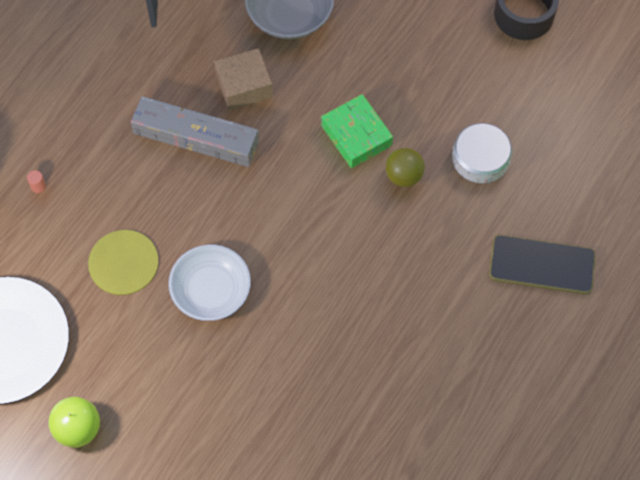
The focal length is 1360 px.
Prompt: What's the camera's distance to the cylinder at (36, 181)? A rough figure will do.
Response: 1.9 m

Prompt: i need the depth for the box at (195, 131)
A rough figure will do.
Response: 2.0 m

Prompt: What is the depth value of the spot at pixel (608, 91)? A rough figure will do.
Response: 2.0 m

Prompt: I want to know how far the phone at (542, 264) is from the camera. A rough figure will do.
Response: 1.9 m

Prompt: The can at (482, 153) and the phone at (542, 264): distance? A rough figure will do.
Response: 0.2 m

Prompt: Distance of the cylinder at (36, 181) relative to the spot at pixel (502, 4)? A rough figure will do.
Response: 0.7 m

